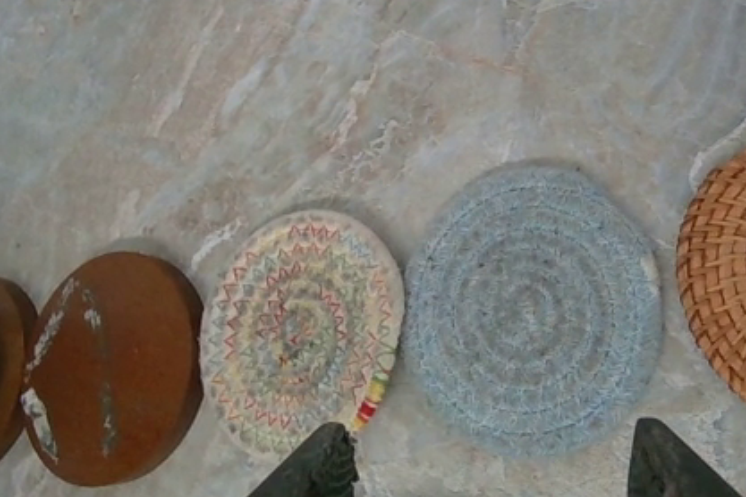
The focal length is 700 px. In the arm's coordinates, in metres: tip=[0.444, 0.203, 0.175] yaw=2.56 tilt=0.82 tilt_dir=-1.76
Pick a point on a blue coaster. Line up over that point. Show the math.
Blue coaster: at (532, 311)
Spot straight below the gripper: (665, 428)
Offset right in the picture ≈ -0.045 m
Offset up in the picture ≈ 0.041 m
Picture right, in the arm's axes = (cos(yaw), sin(yaw)) = (cos(2.56), sin(2.56)) = (-0.836, 0.549)
Picture up, in the arm's axes = (-sin(yaw), cos(yaw)) = (-0.549, -0.836)
Move = offset right × picture right + offset up × picture up = -0.045 × (-0.836, 0.549) + 0.041 × (-0.549, -0.836) = (0.015, -0.059) m
Goal = tip + move = (0.444, 0.203) + (0.015, -0.059) = (0.459, 0.144) m
Length of the move = √(0.015² + (-0.059)²) = 0.061 m
Already lined up (within 0.02 m)? 0.061 ≥ 0.02, so no
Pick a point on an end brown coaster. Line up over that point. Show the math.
End brown coaster: at (2, 342)
Spot straight below the gripper: (665, 428)
Offset right in the picture ≈ -0.329 m
Offset up in the picture ≈ 0.038 m
Picture right, in the arm's axes = (cos(yaw), sin(yaw)) = (cos(2.56), sin(2.56)) = (-0.836, 0.549)
Picture up, in the arm's axes = (-sin(yaw), cos(yaw)) = (-0.549, -0.836)
Move = offset right × picture right + offset up × picture up = -0.329 × (-0.836, 0.549) + 0.038 × (-0.549, -0.836) = (0.254, -0.212) m
Goal = tip + move = (0.444, 0.203) + (0.254, -0.212) = (0.698, -0.009) m
Length of the move = √(0.254² + (-0.212)²) = 0.331 m
Already lined up (within 0.02 m)? 0.331 ≥ 0.02, so no
